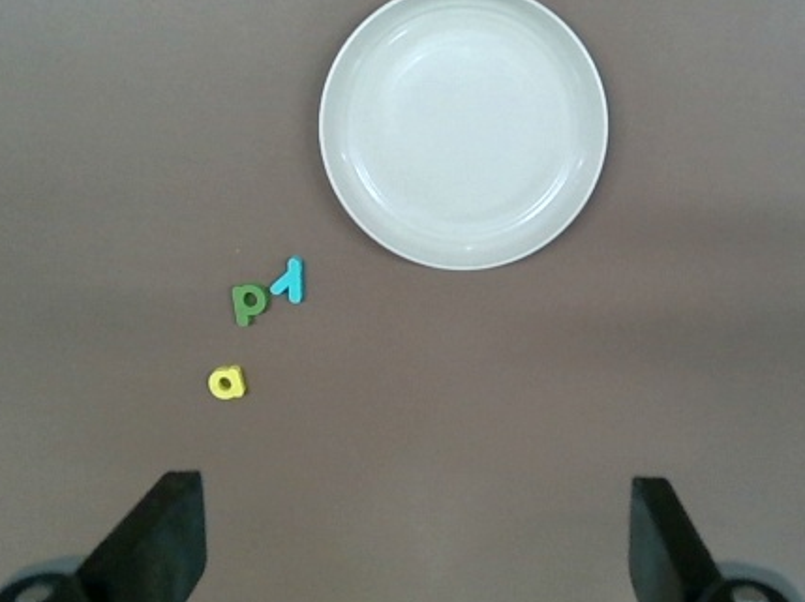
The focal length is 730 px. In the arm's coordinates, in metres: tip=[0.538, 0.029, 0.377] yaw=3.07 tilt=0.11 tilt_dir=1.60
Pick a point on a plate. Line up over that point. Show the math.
Plate: at (464, 113)
Going straight down, the gripper lands at: (445, 196)
Offset right in the image ≈ 0.015 m
Offset up in the image ≈ 0.060 m
Image right, in the arm's axes = (cos(yaw), sin(yaw)) = (cos(3.07), sin(3.07)) = (-0.997, 0.072)
Image up, in the arm's axes = (-sin(yaw), cos(yaw)) = (-0.072, -0.997)
Move = offset right × image right + offset up × image up = 0.015 × (-0.997, 0.072) + 0.060 × (-0.072, -0.997) = (-0.019, -0.059) m
Goal = tip + move = (0.538, 0.029) + (-0.019, -0.059) = (0.519, -0.030) m
Length of the move = √((-0.019)² + (-0.059)²) = 0.062 m
Lined up before moving (within 0.02 m)? 0.062 ≥ 0.02, so no
